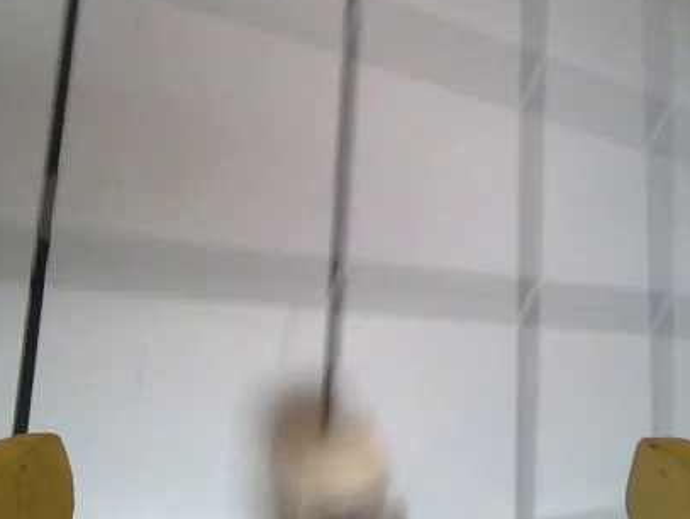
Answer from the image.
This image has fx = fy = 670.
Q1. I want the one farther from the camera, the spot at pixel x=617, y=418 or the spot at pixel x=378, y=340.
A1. the spot at pixel x=617, y=418

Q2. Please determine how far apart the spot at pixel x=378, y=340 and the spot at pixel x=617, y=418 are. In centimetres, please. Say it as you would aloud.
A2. fifteen centimetres

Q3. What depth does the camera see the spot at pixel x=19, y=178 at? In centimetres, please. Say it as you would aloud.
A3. nineteen centimetres

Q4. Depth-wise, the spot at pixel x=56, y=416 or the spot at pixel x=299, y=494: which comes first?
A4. the spot at pixel x=56, y=416

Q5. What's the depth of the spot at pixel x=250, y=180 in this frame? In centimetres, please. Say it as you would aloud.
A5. twenty-two centimetres

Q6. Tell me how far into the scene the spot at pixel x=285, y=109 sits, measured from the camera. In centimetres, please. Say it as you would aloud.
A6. twenty-three centimetres

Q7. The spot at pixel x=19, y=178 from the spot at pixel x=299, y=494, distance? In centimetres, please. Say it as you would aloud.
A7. thirteen centimetres

